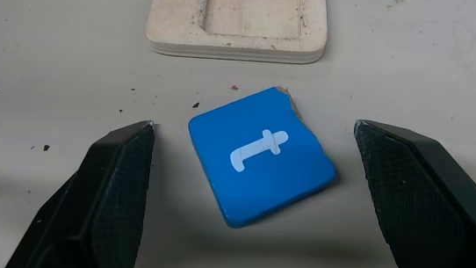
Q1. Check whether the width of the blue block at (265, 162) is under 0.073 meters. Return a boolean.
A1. true

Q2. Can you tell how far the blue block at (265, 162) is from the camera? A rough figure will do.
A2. approx. 9 centimeters

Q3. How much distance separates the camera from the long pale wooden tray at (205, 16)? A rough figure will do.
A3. approx. 12 centimeters

